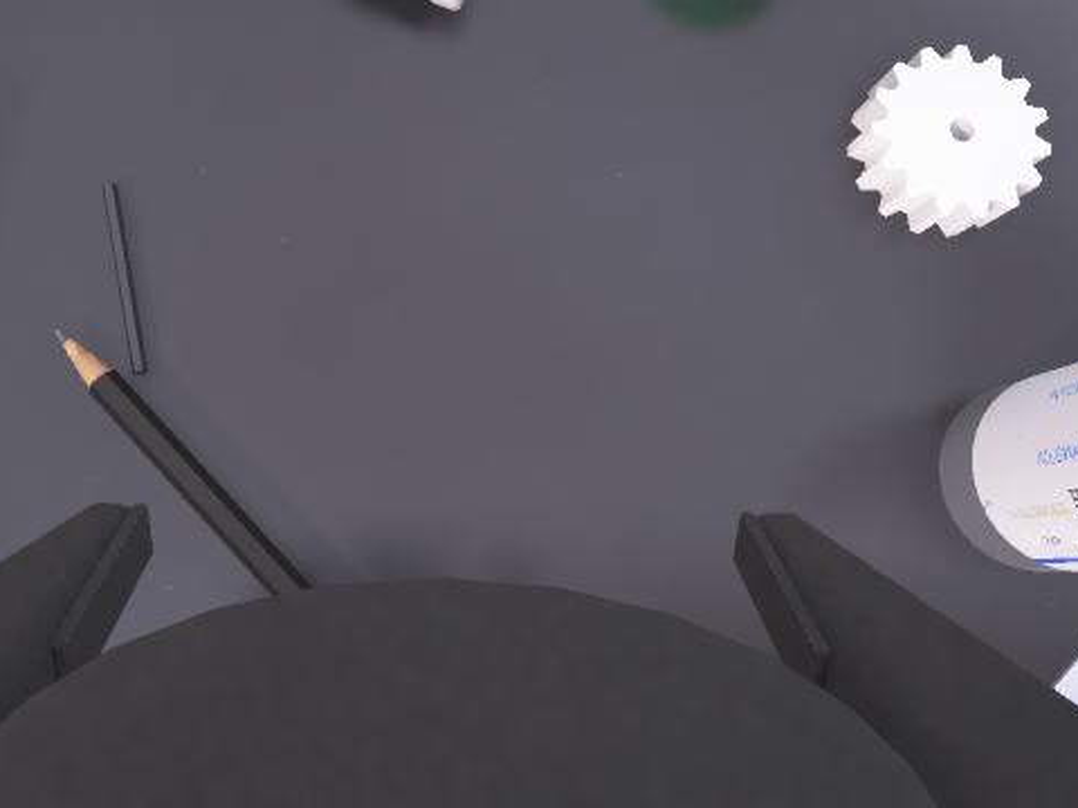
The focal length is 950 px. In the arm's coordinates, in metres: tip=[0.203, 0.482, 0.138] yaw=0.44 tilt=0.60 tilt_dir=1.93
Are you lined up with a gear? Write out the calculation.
Gear: at (948, 140)
Where the gripper would land if it went straight down: (417, 552)
Error right in the image ≈ 0.140 m
Error up in the image ≈ 0.111 m
Image right, in the arm's axes = (cos(yaw), sin(yaw)) = (cos(0.44), sin(0.44)) = (0.905, 0.426)
Image up, in the arm's axes = (-sin(yaw), cos(yaw)) = (-0.426, 0.905)
Move = error right × image right + error up × image up = 0.140 × (0.905, 0.426) + 0.111 × (-0.426, 0.905) = (0.079, 0.160) m
Goal = tip + move = (0.203, 0.482) + (0.079, 0.160) = (0.282, 0.642) m
Distance to move = √(0.079² + 0.160²) = 0.178 m
Lined up (within 0.02 m)? 0.178 ≥ 0.02, so no
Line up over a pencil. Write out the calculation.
Pencil: at (185, 474)
Where the gripper would land if it went straight down: (417, 552)
Error right in the image ≈ -0.057 m
Error up in the image ≈ 0.017 m
Image right, in the arm's axes = (cos(yaw), sin(yaw)) = (cos(0.44), sin(0.44)) = (0.905, 0.426)
Image up, in the arm's axes = (-sin(yaw), cos(yaw)) = (-0.426, 0.905)
Move = error right × image right + error up × image up = -0.057 × (0.905, 0.426) + 0.017 × (-0.426, 0.905) = (-0.059, -0.009) m
Goal = tip + move = (0.203, 0.482) + (-0.059, -0.009) = (0.144, 0.473) m
Distance to move = √((-0.059)² + (-0.009)²) = 0.060 m
Lined up before moving (within 0.02 m)? 0.060 ≥ 0.02, so no
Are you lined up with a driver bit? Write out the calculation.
Driver bit: at (124, 279)
Where the gripper would land if it went straight down: (417, 552)
Error right in the image ≈ -0.077 m
Error up in the image ≈ 0.067 m
Image right, in the arm's axes = (cos(yaw), sin(yaw)) = (cos(0.44), sin(0.44)) = (0.905, 0.426)
Image up, in the arm's axes = (-sin(yaw), cos(yaw)) = (-0.426, 0.905)
Move = error right × image right + error up × image up = -0.077 × (0.905, 0.426) + 0.067 × (-0.426, 0.905) = (-0.098, 0.028) m
Goal = tip + move = (0.203, 0.482) + (-0.098, 0.028) = (0.105, 0.510) m
Distance to move = √((-0.098)² + 0.028²) = 0.102 m
Lined up (within 0.02 m)? 0.102 ≥ 0.02, so no
